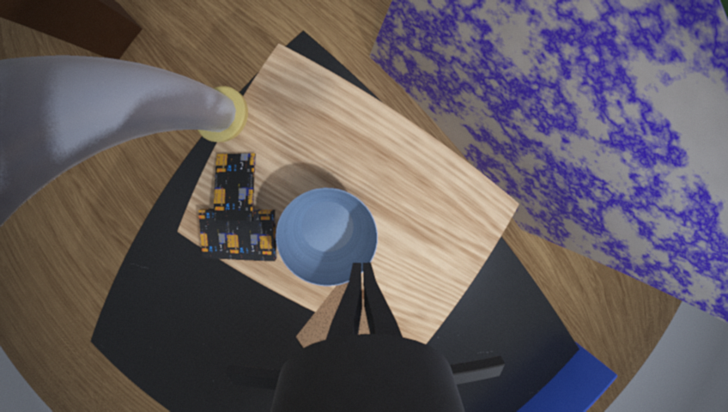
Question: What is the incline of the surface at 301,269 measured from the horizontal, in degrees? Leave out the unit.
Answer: 78

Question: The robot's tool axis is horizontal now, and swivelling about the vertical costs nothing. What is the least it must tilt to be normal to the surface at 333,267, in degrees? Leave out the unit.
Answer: 24

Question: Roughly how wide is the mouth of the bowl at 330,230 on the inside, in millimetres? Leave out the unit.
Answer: 138

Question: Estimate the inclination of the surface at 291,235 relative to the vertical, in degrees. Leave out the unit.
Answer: 27

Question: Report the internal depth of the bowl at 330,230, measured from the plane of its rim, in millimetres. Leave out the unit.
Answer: 71

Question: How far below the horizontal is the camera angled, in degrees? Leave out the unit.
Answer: 78

